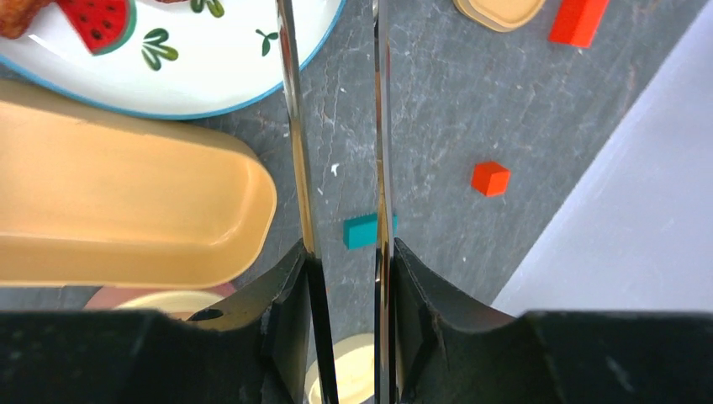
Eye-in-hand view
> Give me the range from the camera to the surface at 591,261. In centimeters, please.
47.3 centimeters, roughly.
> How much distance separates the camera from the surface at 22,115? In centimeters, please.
19.1 centimeters from the camera.
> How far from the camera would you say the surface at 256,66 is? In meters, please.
Its depth is about 0.223 meters.
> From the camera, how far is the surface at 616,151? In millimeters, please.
The camera is 473 millimeters from the surface at 616,151.
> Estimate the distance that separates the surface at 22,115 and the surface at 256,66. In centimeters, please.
Best guess: 12.6 centimeters.
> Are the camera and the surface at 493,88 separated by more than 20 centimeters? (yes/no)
yes
